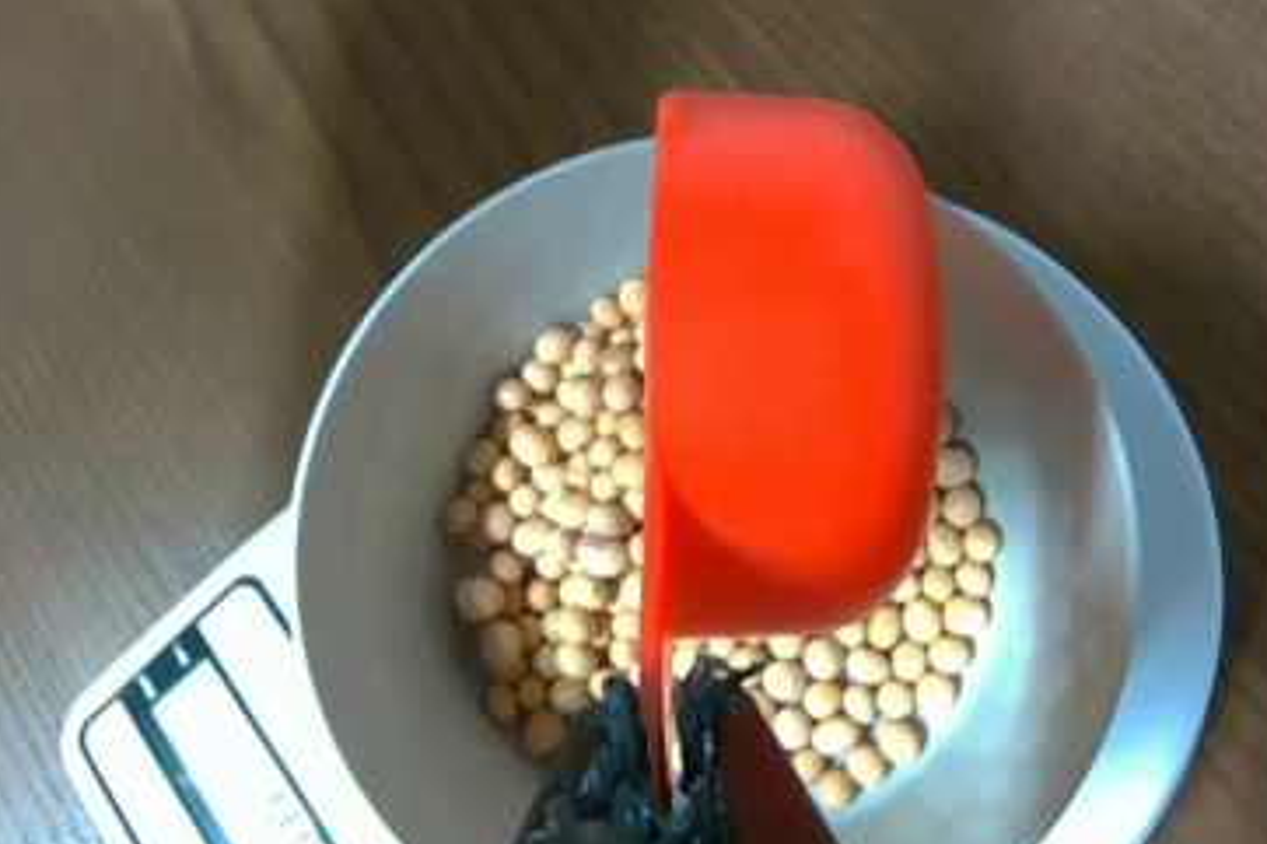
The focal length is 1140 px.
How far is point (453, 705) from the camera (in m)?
0.190
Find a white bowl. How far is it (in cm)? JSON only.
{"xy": [936, 835], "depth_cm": 16.2}
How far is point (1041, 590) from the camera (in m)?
0.173
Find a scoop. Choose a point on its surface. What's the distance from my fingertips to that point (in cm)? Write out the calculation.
Where the fingertips would meet: pixel (630, 803), depth ≈ 9.5 cm
Scoop: pixel (796, 264), depth ≈ 10.2 cm
Ahead = object depth - fingertip depth = 10.2 - 9.5 = 0.7 cm
Right of the fingertips ≈ 1.5 cm
Down from the fingertips ≈ -4.6 cm
Total distance = sqrt(ahead^2 + right^2 + down^2) = sqrt(0.7^2 + 1.5^2 + (-4.6)^2) = 4.9 cm
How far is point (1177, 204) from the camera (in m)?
0.243
